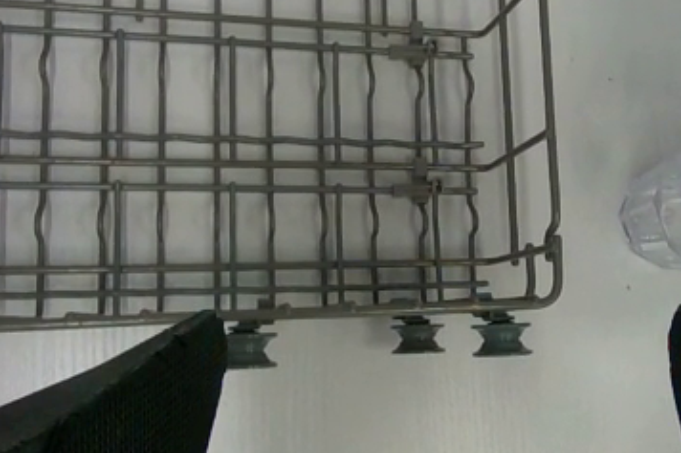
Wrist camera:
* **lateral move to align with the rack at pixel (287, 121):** Left by 8.9 cm
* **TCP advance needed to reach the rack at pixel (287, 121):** 23.9 cm
